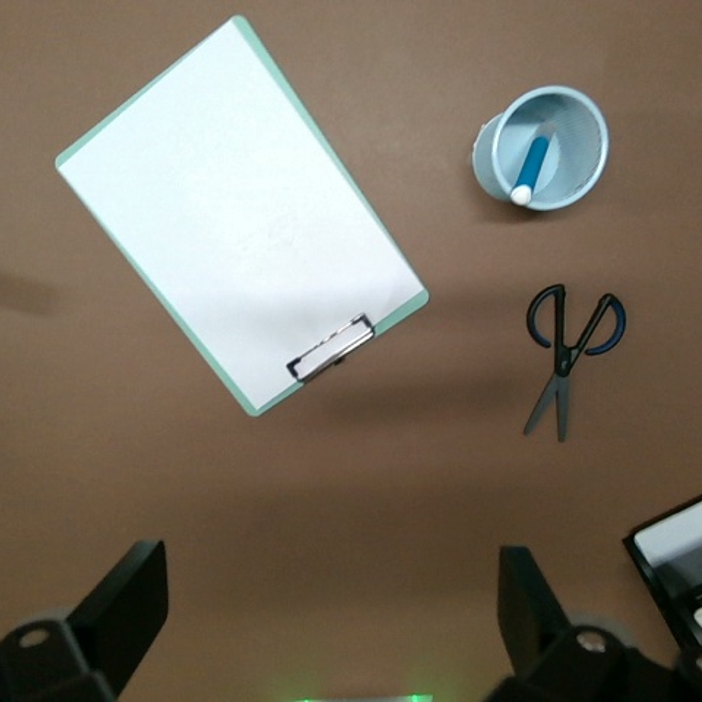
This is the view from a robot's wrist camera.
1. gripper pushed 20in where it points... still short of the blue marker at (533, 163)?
No.
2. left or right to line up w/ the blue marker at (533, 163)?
Right.
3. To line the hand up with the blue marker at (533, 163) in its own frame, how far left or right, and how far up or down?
Right by 5.6in, up by 7.1in.
